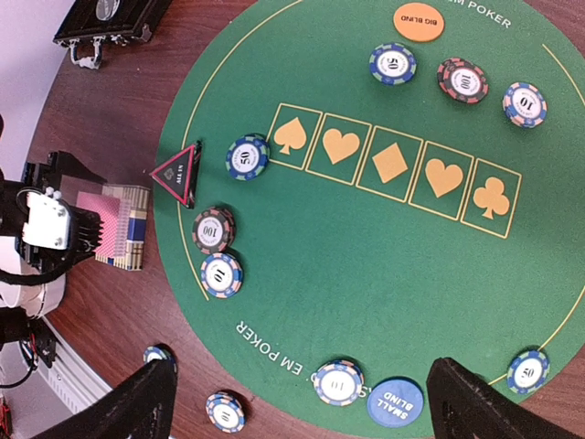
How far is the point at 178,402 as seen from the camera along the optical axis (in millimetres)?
286

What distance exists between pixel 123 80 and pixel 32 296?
323 millimetres

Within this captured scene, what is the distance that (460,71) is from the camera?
8.66 inches

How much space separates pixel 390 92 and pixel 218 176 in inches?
6.90

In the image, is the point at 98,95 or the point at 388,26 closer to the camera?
the point at 388,26

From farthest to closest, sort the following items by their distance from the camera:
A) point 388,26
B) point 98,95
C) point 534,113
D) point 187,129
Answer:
1. point 98,95
2. point 187,129
3. point 388,26
4. point 534,113

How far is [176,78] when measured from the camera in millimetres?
322

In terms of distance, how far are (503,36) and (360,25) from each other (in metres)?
0.143

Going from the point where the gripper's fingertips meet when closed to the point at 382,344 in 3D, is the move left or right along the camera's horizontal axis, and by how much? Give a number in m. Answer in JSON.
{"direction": "right", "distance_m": 0.068}

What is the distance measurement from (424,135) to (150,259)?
29.6 centimetres

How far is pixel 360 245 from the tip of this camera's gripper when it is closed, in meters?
0.164

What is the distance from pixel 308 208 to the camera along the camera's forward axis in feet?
0.853

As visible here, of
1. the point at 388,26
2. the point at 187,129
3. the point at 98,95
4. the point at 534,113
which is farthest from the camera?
the point at 98,95

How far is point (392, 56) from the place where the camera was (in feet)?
0.759

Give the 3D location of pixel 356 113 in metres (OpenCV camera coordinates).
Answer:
(0.051, -0.089, 0.255)

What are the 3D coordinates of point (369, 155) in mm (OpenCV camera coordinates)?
(60, -51, 249)

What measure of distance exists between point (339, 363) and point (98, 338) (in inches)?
12.40

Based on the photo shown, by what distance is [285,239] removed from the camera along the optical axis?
0.264 meters

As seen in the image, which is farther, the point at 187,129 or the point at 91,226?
the point at 187,129

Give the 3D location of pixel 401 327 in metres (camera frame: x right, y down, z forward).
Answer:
(0.084, 0.089, 0.229)

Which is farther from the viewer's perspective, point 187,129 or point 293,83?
point 187,129

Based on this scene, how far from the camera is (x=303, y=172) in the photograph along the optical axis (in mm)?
264

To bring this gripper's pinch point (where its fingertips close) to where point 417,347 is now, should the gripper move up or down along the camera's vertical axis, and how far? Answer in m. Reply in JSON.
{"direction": "down", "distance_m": 0.051}

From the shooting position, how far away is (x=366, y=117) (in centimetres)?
25.2

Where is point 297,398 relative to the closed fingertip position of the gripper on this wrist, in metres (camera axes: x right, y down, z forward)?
(-0.001, 0.109, 0.156)

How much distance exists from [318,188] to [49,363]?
0.507 metres

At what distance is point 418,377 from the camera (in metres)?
0.221
